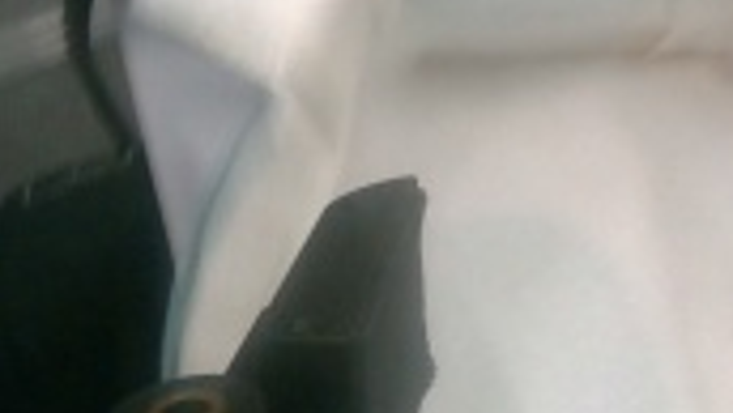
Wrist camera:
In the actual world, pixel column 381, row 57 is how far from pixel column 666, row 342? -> The distance separating pixel column 381, row 57 and pixel column 666, row 342 is roughly 10.5 cm.
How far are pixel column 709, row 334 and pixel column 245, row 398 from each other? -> The distance separating pixel column 709, row 334 and pixel column 245, row 398 is roughly 17.8 cm.
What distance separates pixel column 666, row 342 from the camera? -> The camera is separated from pixel column 666, row 342 by 22.4 cm.
